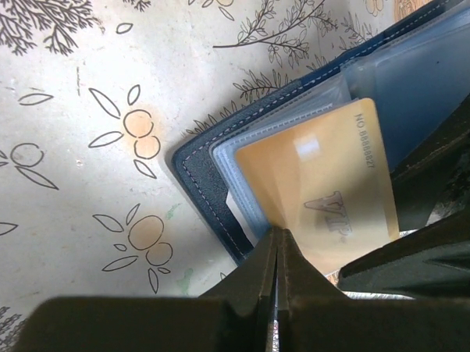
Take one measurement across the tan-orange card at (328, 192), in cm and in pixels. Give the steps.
Real span: about 5.2 cm
Endpoints: (267, 218), (387, 168)
Apparent span = sqrt((387 - 267)^2 + (218 - 168)^2) = 130 px
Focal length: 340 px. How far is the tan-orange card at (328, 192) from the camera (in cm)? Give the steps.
Depth = focal length * real span / apparent span = 340 * 5.2 / 130 = 13.6 cm
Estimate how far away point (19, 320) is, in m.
0.09
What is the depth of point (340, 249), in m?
0.15
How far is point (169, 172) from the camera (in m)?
0.12
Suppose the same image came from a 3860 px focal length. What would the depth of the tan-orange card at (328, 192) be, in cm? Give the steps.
Depth = focal length * real span / apparent span = 3860 * 5.2 / 130 = 154.4 cm
